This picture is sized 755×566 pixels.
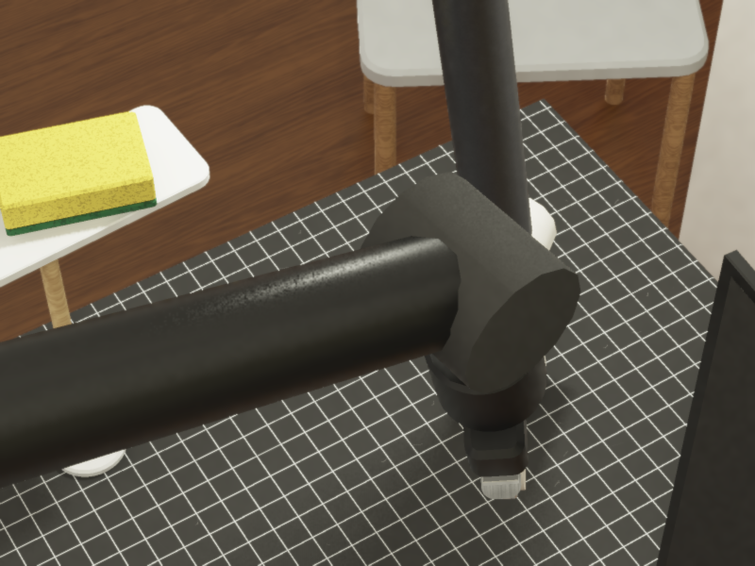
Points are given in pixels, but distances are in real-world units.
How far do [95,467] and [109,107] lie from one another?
5.218 feet

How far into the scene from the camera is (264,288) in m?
0.794

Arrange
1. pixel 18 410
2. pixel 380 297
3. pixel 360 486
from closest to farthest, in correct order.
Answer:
pixel 18 410 → pixel 380 297 → pixel 360 486

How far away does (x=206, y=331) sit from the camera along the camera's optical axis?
0.764m

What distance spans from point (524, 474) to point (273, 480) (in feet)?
1.044

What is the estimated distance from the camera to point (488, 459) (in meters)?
0.992

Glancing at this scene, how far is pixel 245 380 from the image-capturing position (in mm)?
774

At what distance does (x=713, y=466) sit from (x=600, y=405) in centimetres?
36.3

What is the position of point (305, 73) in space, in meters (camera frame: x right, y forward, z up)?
(-0.115, 2.937, 0.336)

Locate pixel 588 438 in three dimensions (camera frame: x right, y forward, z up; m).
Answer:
(0.160, 1.394, -0.118)

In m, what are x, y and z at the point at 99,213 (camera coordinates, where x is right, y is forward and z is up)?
(-0.177, 1.170, 0.044)

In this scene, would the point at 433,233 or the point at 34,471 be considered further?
the point at 433,233

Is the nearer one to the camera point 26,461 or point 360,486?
point 26,461

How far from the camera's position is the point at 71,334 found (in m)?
0.739

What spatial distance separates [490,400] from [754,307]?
143 mm

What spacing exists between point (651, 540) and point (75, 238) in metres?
0.479

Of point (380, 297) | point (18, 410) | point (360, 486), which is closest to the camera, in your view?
point (18, 410)

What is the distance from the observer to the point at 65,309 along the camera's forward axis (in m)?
1.258

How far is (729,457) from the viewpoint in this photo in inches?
40.47

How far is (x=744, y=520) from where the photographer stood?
1.041 m

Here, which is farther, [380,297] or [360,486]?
[360,486]

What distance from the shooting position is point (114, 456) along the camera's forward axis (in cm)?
137.5

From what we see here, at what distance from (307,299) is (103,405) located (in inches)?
4.40
